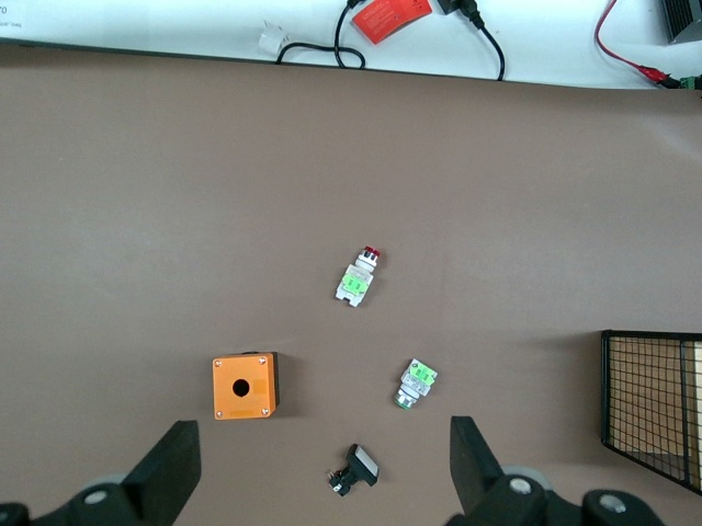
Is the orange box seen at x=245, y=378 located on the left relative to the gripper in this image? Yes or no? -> Yes
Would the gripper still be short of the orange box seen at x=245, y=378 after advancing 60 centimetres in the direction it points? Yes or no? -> No
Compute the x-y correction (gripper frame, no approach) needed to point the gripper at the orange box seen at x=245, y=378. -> Left: 12.9 centimetres, down: 11.1 centimetres
